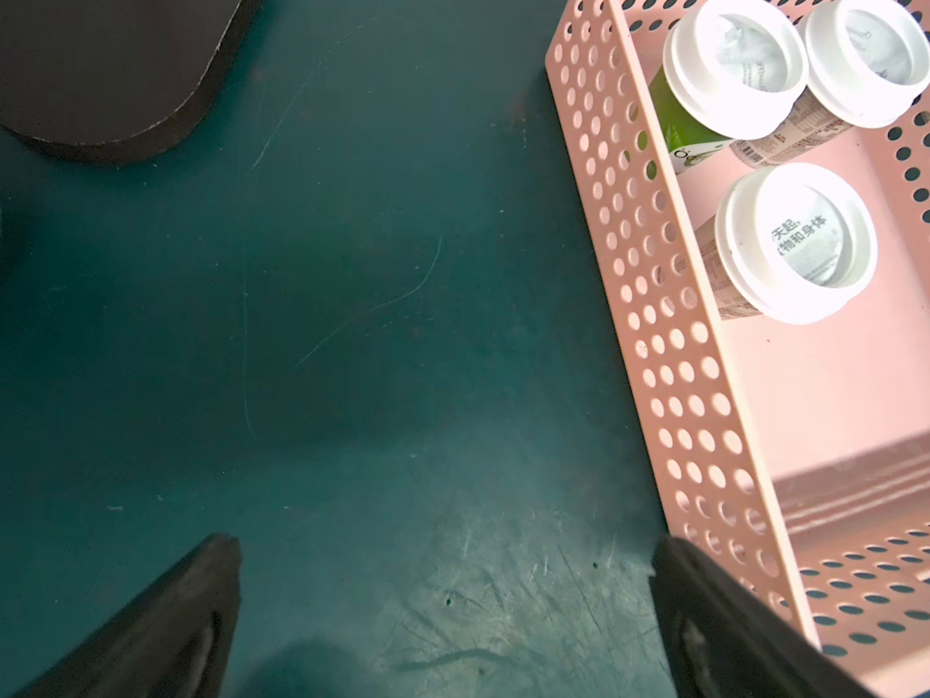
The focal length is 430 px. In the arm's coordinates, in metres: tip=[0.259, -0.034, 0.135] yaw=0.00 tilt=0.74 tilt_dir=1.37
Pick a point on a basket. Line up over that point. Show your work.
Basket: at (672, 320)
Where the gripper would land: (405, 495)
Gap right in the image: about 0.117 m
Gap up in the image: about 0.074 m
Image right, in the arm's axes = (cos(yaw), sin(yaw)) = (cos(0.00), sin(0.00)) = (1.000, 0.000)
Image up, in the arm's axes = (-sin(yaw), cos(yaw)) = (0.000, 1.000)
Move = gap right * image right + gap up * image up = 0.117 * (1.000, 0.000) + 0.074 * (0.000, 1.000) = (0.117, 0.074) m
New position = tip + move = (0.259, -0.034) + (0.117, 0.074) = (0.376, 0.040) m
Length of the move = sqrt(0.117^2 + 0.074^2) = 0.138 m
Lined up before moving (within 0.02 m)? 0.138 >= 0.02, so no
